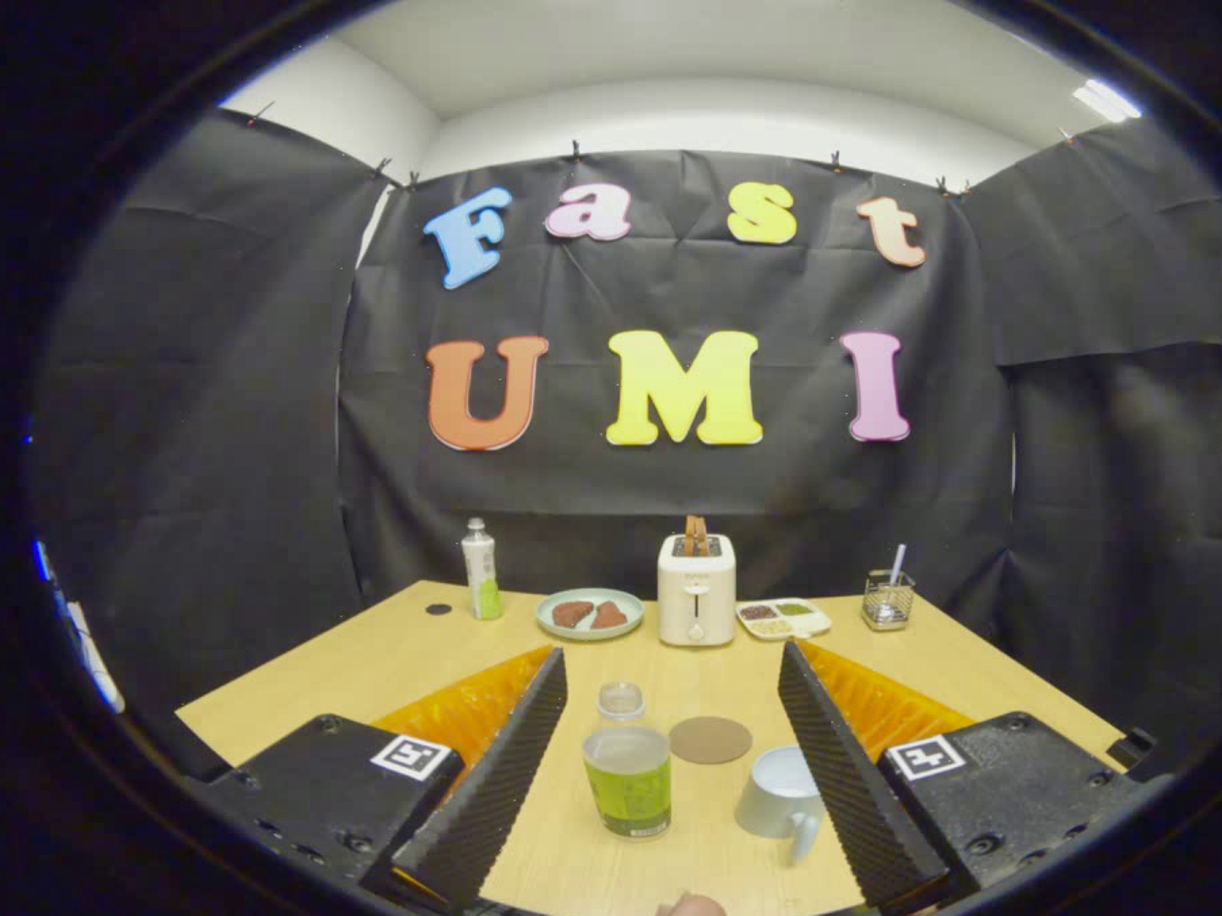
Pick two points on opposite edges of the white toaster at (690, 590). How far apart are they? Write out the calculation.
Actual size ≈ 11.9 cm
Opposite edges: (658, 590), (734, 590)
Apparent size = 734 - 658 = 76 px
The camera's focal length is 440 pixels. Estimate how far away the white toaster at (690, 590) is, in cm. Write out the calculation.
Depth = focal length * actual size / apparent size = 440 * 11.9 / 76 = 68.9 cm
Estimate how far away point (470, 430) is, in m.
0.954
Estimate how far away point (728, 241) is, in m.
0.955
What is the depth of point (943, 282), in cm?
91.3
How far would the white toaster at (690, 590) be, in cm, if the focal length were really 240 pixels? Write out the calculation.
Depth = focal length * actual size / apparent size = 240 * 11.9 / 76 = 37.6 cm
